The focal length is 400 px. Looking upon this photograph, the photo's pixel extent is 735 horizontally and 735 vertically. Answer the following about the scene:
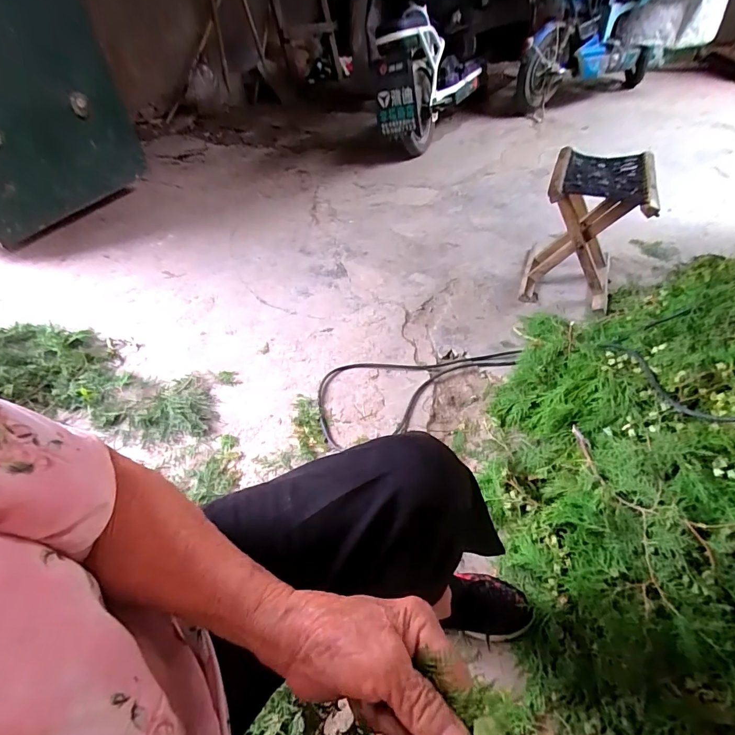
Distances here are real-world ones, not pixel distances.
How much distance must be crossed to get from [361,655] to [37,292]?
74.54 inches

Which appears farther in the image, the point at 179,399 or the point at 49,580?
the point at 179,399

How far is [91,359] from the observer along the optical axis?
104.8 centimetres

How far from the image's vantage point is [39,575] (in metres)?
0.203

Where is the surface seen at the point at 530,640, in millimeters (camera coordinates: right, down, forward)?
(252, 422, 615)

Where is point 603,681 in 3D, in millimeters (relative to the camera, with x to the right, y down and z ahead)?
(340, 453, 575)

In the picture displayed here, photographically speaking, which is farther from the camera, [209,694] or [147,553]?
[209,694]

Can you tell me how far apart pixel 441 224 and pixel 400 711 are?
1512mm

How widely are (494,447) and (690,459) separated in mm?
340

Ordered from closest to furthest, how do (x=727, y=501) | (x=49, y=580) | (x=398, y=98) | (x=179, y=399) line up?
(x=49, y=580) < (x=727, y=501) < (x=179, y=399) < (x=398, y=98)

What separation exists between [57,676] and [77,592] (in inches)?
1.51

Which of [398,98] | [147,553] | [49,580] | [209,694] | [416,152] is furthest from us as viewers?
[416,152]

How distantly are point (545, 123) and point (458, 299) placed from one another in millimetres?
1882

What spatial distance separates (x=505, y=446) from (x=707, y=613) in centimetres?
40.9

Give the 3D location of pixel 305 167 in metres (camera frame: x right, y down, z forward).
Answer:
(-0.316, -1.024, 2.029)

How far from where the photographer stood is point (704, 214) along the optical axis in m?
1.468

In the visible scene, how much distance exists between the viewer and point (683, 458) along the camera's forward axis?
65.7 cm

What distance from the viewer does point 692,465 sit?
646 millimetres

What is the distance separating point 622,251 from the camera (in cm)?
130.4

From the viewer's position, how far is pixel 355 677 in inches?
8.05

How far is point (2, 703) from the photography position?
16.4 centimetres

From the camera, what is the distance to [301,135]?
7.901 feet

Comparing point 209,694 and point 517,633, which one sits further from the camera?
point 517,633
